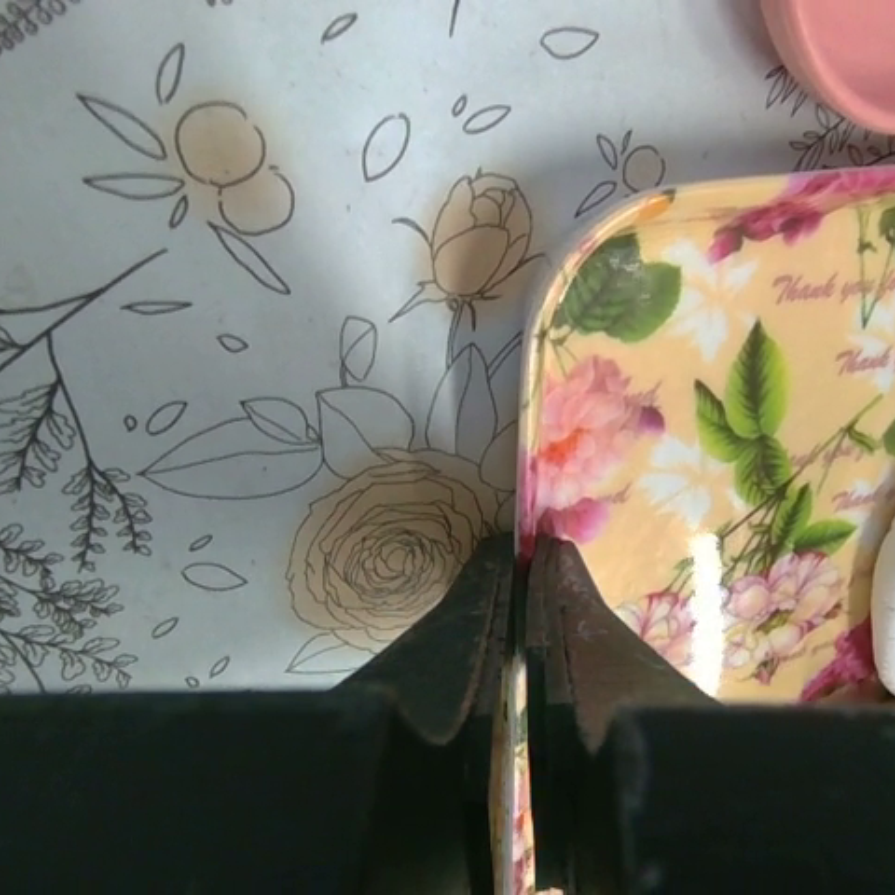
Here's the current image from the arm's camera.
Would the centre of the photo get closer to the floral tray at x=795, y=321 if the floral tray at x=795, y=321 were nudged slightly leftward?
yes
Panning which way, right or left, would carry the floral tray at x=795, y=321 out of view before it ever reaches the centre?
left
